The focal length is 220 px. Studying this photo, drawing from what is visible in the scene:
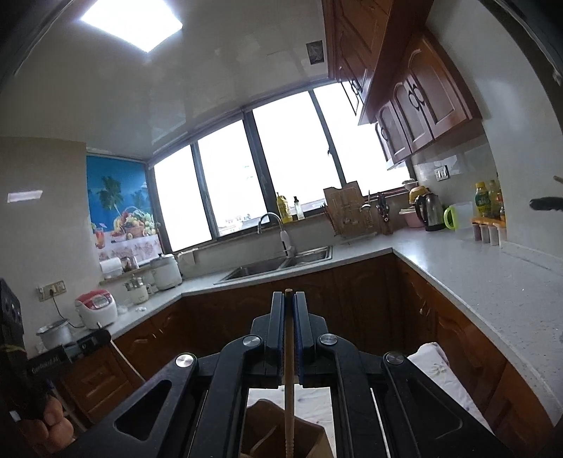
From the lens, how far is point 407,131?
87.2cm

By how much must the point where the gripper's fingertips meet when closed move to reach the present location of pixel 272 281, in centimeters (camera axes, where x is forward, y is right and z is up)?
(101.1, -6.9, -17.8)

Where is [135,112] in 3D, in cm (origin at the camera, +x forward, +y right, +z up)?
(114.2, -114.1, 98.0)

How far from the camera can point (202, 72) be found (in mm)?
1053

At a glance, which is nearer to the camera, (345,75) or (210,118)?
(345,75)

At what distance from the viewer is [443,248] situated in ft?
2.235

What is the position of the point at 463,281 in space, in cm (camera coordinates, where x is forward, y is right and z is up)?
(40.6, 45.8, -10.3)

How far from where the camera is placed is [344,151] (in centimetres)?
158.1

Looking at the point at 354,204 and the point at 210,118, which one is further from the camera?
the point at 210,118

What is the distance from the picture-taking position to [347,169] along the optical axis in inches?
62.59

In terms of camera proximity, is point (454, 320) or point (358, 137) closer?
point (454, 320)

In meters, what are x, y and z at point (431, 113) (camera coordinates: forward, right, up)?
(0.586, 0.569, 0.493)

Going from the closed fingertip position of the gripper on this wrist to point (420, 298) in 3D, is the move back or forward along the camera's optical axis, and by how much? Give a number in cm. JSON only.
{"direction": "forward", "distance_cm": 54.3}

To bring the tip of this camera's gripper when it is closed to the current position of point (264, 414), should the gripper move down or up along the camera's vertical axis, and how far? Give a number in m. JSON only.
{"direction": "down", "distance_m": 0.177}

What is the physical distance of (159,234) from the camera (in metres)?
1.979

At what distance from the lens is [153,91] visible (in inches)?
40.19

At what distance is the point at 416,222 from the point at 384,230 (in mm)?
222

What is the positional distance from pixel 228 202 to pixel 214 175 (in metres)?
0.295

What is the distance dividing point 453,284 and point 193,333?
4.860ft

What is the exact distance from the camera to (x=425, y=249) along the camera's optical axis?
76.0 centimetres

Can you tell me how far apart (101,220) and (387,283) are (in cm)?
208.6

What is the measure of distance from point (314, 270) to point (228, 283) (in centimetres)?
51.4

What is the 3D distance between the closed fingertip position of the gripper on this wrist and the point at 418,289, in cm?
75.7

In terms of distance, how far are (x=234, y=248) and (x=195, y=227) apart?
0.523 m

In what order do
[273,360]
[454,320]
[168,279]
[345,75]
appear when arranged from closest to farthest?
[273,360], [454,320], [345,75], [168,279]

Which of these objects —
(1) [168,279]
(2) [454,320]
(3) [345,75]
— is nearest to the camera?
(2) [454,320]

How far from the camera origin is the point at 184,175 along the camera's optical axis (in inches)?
74.81
